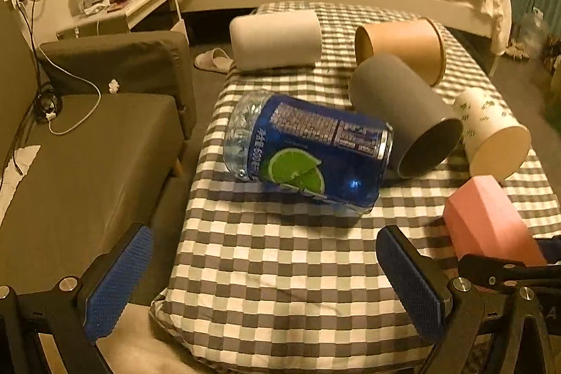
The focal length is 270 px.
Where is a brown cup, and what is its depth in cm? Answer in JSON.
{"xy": [415, 42], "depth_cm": 23.7}
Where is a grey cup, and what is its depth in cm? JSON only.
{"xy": [385, 88], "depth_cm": 20.2}
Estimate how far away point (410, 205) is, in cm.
19.5
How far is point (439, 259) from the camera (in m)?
0.161
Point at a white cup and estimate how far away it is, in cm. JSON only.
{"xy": [496, 142], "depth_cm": 16.6}
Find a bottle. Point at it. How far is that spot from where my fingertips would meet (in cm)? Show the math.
Where the fingertips would meet: at (263, 220), depth ≈ 13.1 cm
Bottle: at (329, 154), depth ≈ 16.1 cm
Ahead = object depth - fingertip depth = 16.1 - 13.1 = 3.0 cm
Right of the fingertips ≈ 4.0 cm
Down from the fingertips ≈ -3.2 cm
Straight-line distance = √(ahead² + right² + down²) = √(3.0² + 4.0² + (-3.2)²) = 5.9 cm
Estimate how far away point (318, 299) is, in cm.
15.5
